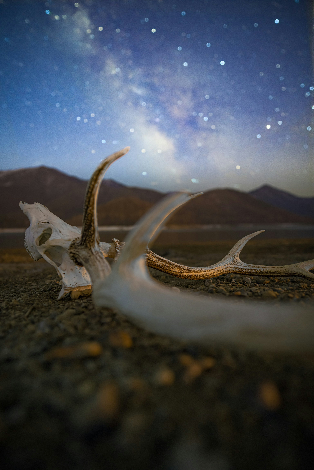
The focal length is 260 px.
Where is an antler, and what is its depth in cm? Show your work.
Position in the image: (90, 225)
Edge pixels: (93, 283), (104, 159)
Size in the image = √((104 - 93)² + (283 - 159)²) = 124 px
Real size ≈ 22.7 cm
Depth = focal length × real size / size in the image = 260 × 22.7 / 124 = 47.6 cm
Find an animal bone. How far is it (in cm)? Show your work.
Position in the image: (58, 243)
Edge pixels: (39, 203), (82, 295)
Size in the image = √((82 - 39)² + (295 - 203)²) = 102 px
Real size ≈ 22.1 cm
Depth = focal length × real size / size in the image = 260 × 22.1 / 102 = 56.3 cm
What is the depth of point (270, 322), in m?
0.285
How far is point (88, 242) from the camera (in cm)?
48.6
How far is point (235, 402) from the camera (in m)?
0.256
